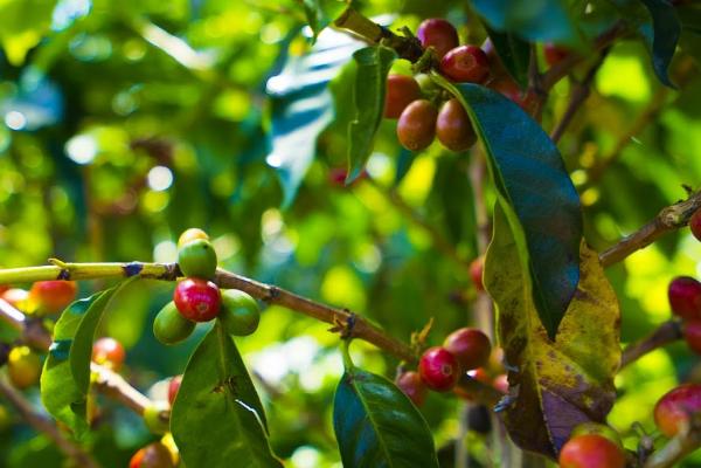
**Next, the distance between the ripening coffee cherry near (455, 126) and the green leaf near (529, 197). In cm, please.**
4.1 centimeters.

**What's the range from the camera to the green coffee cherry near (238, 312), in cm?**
40.3 centimeters.

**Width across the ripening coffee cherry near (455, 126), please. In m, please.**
0.010 meters.

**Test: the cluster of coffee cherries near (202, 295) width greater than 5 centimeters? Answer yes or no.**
No.

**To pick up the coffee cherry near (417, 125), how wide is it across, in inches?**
0.4 inches.

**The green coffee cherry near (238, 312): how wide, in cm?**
1.1 centimeters.

